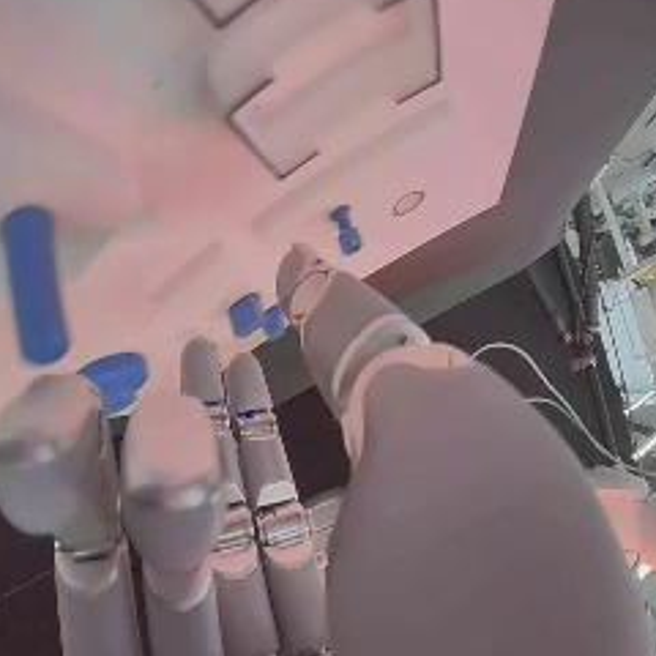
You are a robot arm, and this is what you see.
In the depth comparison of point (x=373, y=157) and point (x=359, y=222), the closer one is point (x=373, y=157).
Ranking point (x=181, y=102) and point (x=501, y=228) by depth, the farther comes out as point (x=501, y=228).
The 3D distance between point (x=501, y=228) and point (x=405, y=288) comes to 12.7 cm.
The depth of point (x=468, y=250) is 41.0 cm.
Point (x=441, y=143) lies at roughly 19.6 cm from the camera.
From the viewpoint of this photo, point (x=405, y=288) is 44.8 cm away.
